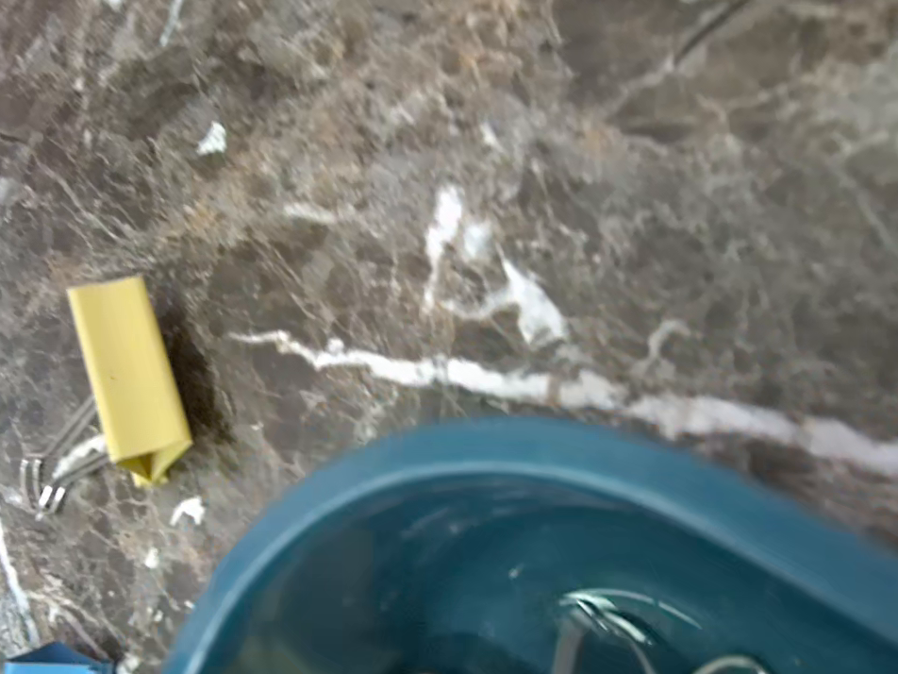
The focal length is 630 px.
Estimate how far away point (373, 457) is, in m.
0.073
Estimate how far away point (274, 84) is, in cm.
17.9
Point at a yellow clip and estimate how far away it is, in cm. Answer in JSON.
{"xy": [116, 325], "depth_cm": 17.4}
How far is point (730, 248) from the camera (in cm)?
11.7
